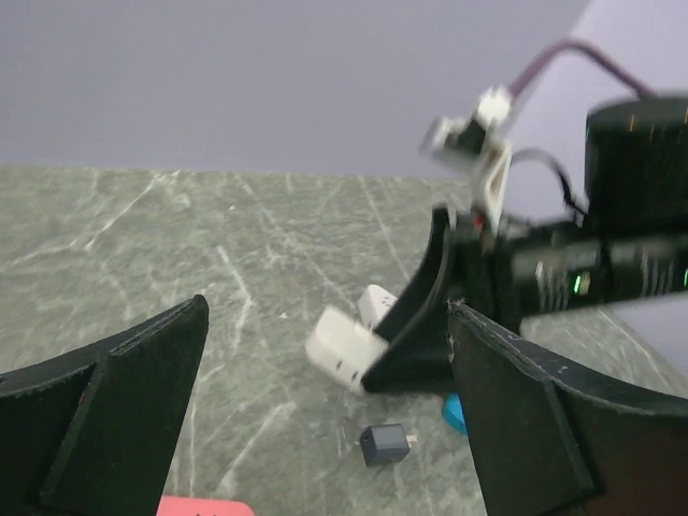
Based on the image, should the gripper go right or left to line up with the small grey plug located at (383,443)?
Right.
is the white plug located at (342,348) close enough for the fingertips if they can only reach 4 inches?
No.
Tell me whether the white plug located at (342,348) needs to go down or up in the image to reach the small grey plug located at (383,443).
Down.
